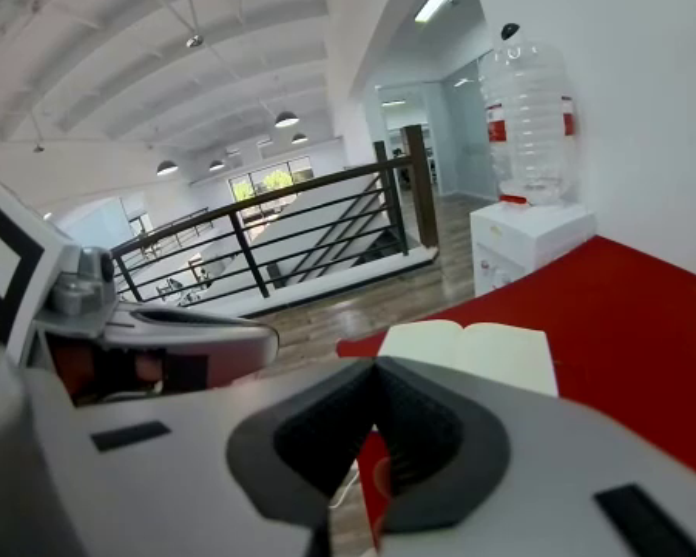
Query: What is the distance between the notebook at (x=476, y=352) and point (x=360, y=48), measured point to point? (Unit: centimeters) Use a full sentence.
Result: The Euclidean distance from the notebook at (x=476, y=352) to point (x=360, y=48) measures 291.9 centimetres.
Query: Which object has the greater depth, point (x=567, y=247) or the notebook at (x=476, y=352)? Use a full sentence.
Result: In this photo, of point (x=567, y=247) and the notebook at (x=476, y=352), the more distant one is point (x=567, y=247).
Query: What's the distance to point (x=331, y=375) from the camera position? (Unit: centimeters) Tell me briefly.
Result: The distance from the camera to point (x=331, y=375) is 9.4 centimetres.
Query: Where along the depth axis is point (x=286, y=369), counting from the camera? (Unit: centimeters) Tell me briefly.
Result: In camera coordinates, point (x=286, y=369) has a depth of 151.7 centimetres.
Query: In the actual world, point (x=567, y=247) is how far from point (x=425, y=102)? (Unit: centimeters) Tell me briefly.
Result: Going straight from point (x=567, y=247) to point (x=425, y=102) covers 475.6 centimetres.
Query: Now find how far point (x=198, y=354) is from point (x=331, y=375). (Unit: centimeters) Tell me briefly.
Result: As the crow flies, point (x=331, y=375) to point (x=198, y=354) is 6.9 centimetres.
Query: What's the depth of point (x=425, y=102) in this frame? (Unit: centimeters) Tell me briefly.
Result: The depth at point (x=425, y=102) is 366.1 centimetres.
